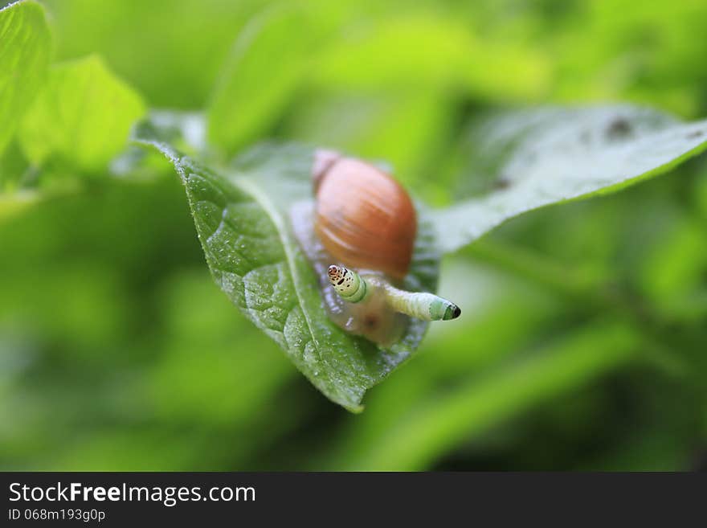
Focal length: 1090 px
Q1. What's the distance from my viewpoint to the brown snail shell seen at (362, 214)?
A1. The depth is 3.6 in.

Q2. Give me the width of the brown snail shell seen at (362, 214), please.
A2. Just about 0.3 in.

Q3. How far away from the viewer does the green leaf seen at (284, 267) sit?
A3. Approximately 3.5 in.

